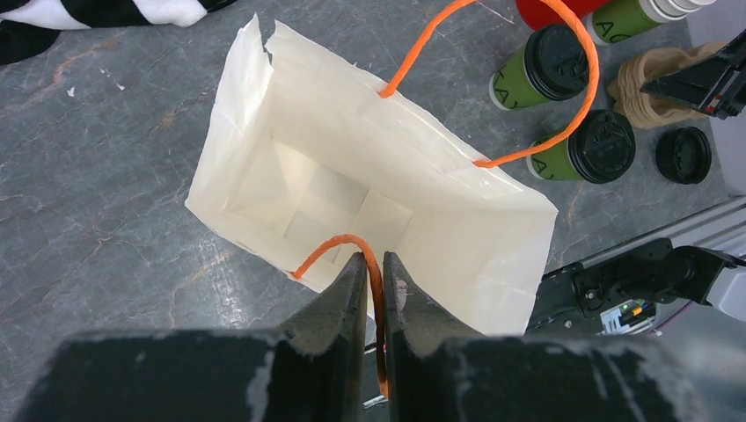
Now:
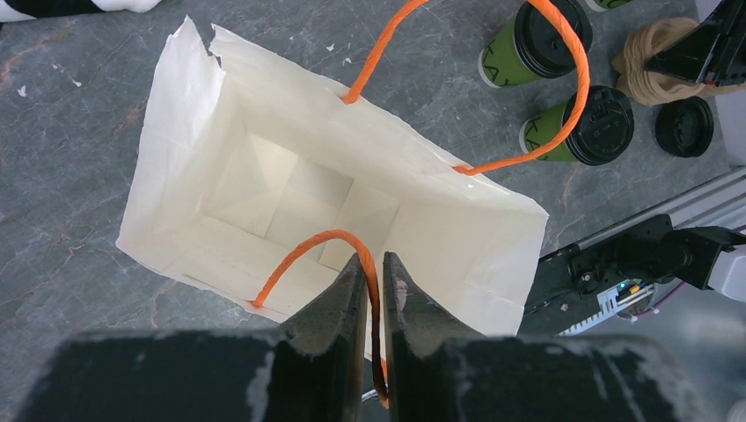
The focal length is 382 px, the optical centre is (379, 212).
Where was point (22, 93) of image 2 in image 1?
[71, 93]
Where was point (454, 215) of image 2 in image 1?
[468, 218]
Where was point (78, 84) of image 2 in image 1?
[122, 88]
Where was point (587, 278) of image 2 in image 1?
[590, 296]
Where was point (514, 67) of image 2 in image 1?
[523, 90]
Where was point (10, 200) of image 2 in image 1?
[50, 191]
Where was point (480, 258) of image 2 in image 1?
[494, 252]
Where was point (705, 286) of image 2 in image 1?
[704, 300]
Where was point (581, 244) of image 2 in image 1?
[584, 263]
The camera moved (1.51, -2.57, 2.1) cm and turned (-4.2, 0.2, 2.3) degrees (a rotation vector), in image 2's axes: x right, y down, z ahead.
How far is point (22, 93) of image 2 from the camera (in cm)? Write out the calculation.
In image 1: (71, 93)
Lens distortion: small
With the camera's turn undone = (71, 93) rotated by (4.2, -0.2, -2.3) degrees = (56, 74)
Parallax in x = 56 - 22 = 34 px
Pixels from centre = 56 - 379 = -323 px
Depth = (focal length * move right - pixels from centre * move ahead) / parallax = (382 * 1.51 - (-323) * 2.1) / 34 = (576.82 - (-678.3)) / 34 = 1255.12 / 34 = 36.9 cm
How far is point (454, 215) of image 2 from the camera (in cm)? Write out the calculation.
In image 1: (468, 218)
Lens distortion: small
With the camera's turn undone = (468, 218) rotated by (4.2, -0.2, -2.3) degrees = (466, 186)
Parallax in y = 186 - 215 = -29 px
Pixels from centre = 186 - 212 = -26 px
Depth = (focal length * move down - pixels from centre * move ahead) / parallax = (382 * (-2.57) - (-26) * 2.1) / (-29) = (-981.74 - (-54.6)) / (-29) = -927.14 / (-29) = 32.0 cm
